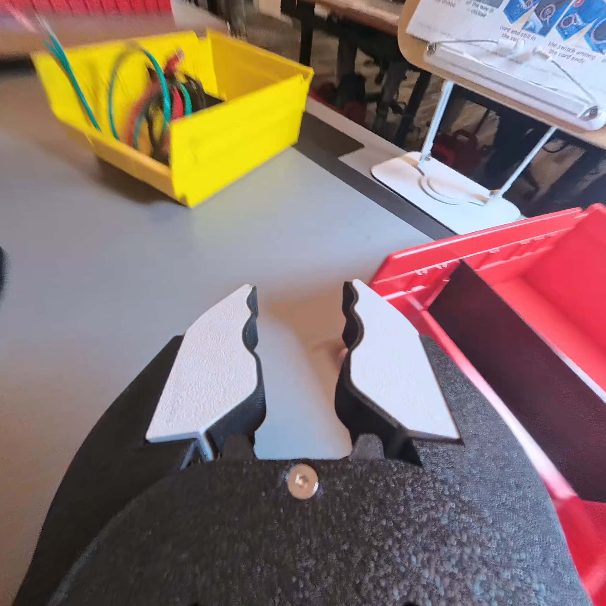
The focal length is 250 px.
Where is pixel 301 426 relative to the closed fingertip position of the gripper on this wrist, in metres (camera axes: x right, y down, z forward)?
(-0.001, 0.110, 0.064)

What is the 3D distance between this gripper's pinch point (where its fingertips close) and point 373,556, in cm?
11.5

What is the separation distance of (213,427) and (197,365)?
0.075 ft

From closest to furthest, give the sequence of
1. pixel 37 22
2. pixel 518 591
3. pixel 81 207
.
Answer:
pixel 518 591 < pixel 81 207 < pixel 37 22

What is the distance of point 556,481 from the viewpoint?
0.589 ft

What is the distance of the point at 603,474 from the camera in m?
0.174

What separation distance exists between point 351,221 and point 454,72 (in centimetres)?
21.0

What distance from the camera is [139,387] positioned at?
0.239 feet

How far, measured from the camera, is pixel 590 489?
0.603ft

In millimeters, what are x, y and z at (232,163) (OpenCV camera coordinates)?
(-99, -195, 355)

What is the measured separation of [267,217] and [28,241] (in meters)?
0.263

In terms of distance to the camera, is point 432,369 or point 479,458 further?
point 432,369

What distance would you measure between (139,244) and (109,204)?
85mm

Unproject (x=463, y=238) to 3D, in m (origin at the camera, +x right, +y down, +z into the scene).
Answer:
(0.131, -0.052, 0.207)

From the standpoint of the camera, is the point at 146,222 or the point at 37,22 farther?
the point at 37,22

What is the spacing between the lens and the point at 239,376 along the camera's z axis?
0.076 m

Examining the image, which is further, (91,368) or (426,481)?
(91,368)

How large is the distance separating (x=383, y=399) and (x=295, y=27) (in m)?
5.764

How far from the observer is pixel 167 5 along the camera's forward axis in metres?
0.631

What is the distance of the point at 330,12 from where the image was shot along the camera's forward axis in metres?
1.515

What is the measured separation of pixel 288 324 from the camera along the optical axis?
0.854 feet

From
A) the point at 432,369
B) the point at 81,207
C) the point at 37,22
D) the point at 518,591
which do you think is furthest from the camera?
the point at 37,22

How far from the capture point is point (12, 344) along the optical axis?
21.5 cm

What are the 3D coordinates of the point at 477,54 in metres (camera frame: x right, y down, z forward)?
(0.205, -0.293, 0.299)

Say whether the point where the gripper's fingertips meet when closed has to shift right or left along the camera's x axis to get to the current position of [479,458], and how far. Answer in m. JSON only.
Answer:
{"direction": "right", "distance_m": 0.040}

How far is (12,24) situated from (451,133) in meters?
2.015

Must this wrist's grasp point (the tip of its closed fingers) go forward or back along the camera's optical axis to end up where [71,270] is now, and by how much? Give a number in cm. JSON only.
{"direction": "forward", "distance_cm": 11.8}
